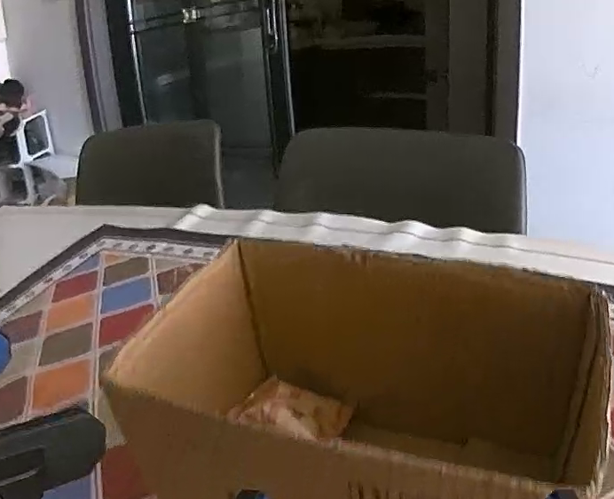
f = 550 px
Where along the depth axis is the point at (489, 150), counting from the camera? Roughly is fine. Approx. 70 cm
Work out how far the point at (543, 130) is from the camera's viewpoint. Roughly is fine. Approx. 127 cm
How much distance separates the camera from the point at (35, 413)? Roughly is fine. Approx. 46 cm
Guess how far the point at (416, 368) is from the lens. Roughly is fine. Approx. 34 cm
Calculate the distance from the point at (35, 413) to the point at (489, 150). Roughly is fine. Approx. 62 cm
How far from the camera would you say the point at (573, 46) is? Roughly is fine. Approx. 115 cm
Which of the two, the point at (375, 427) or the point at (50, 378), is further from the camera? The point at (50, 378)
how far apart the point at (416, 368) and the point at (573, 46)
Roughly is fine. Approx. 114 cm
